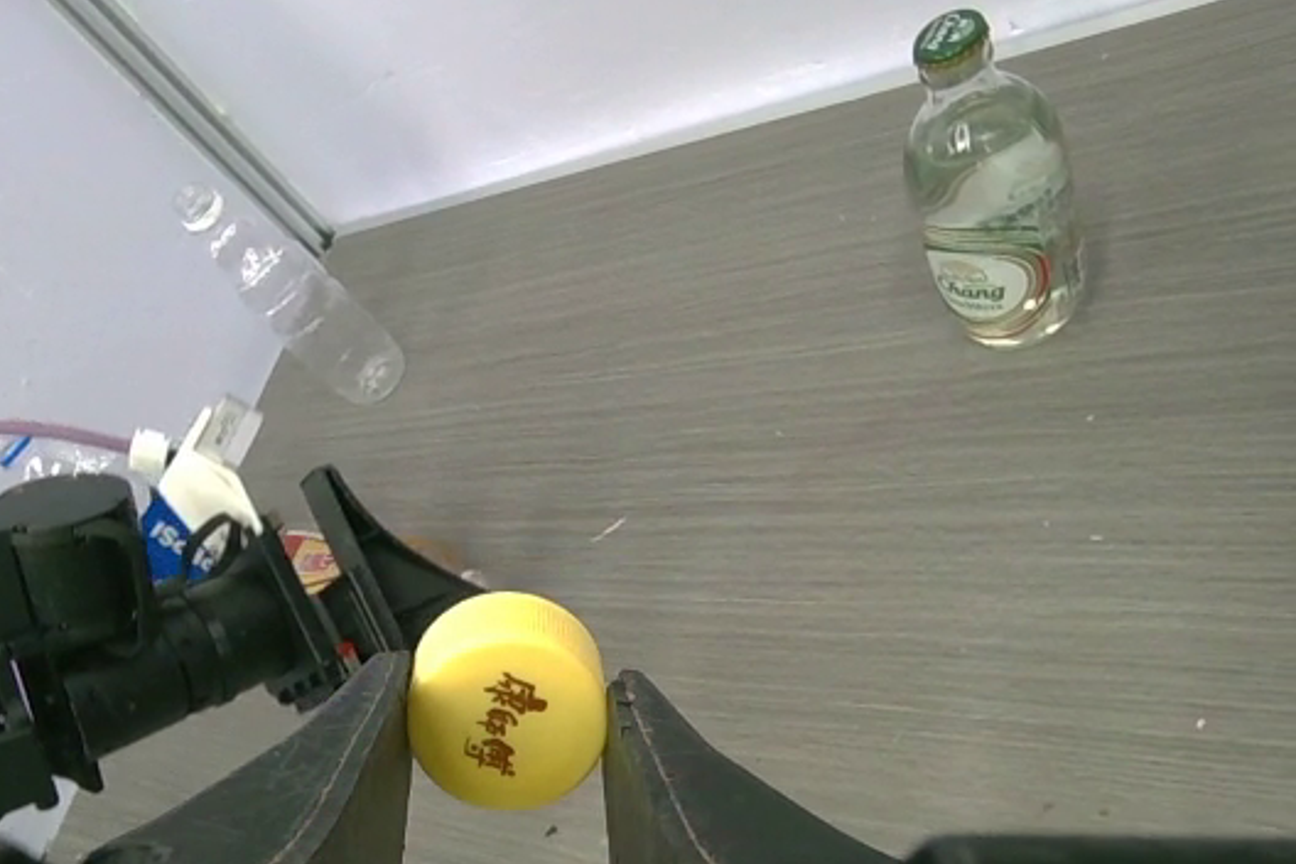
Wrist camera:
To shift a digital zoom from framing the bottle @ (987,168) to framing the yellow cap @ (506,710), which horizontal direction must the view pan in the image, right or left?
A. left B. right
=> A.
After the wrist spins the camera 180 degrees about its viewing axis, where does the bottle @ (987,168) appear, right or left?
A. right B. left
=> B.
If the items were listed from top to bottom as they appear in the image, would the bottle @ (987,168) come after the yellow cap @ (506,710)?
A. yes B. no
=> B.
